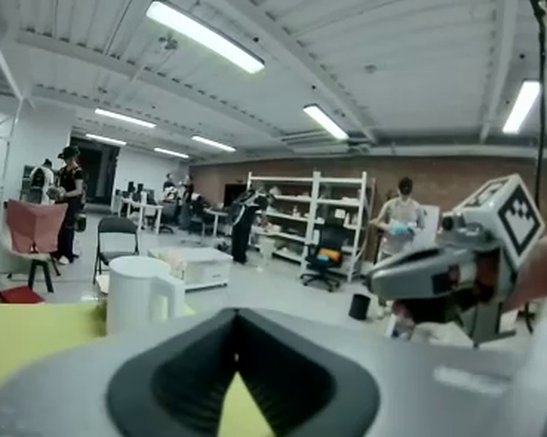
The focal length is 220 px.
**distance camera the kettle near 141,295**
38 cm

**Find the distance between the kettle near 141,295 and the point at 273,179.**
492 cm

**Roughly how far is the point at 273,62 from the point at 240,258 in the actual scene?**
319 cm

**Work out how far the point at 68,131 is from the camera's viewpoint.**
346 cm

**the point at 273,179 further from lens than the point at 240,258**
yes

